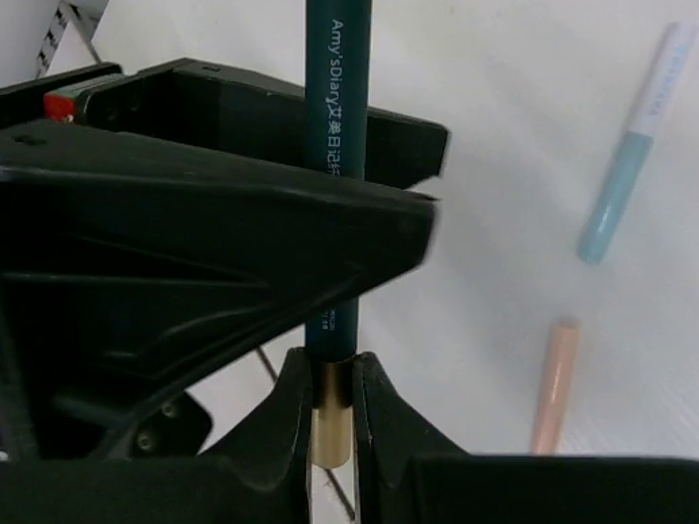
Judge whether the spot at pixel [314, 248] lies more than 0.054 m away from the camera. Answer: yes
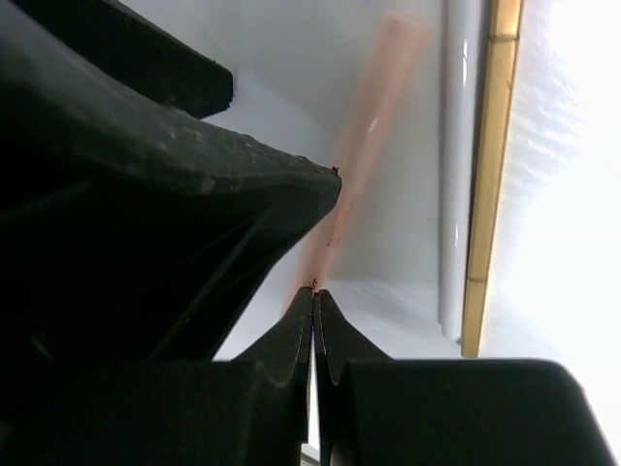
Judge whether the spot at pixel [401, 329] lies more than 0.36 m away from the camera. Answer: no
